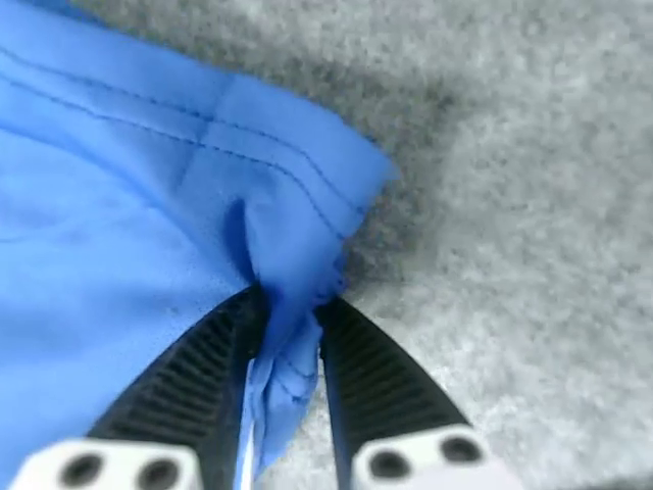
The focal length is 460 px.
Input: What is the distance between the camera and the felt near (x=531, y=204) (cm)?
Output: Close to 10.0 centimeters.
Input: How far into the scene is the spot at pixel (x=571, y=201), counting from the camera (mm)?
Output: 97 millimeters from the camera.
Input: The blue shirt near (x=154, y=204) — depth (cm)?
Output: Its depth is about 11.4 centimeters.
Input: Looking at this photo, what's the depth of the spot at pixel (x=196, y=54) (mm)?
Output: Depth: 104 millimeters.
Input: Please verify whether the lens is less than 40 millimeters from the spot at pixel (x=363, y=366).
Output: no
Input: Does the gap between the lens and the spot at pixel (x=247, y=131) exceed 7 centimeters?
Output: yes
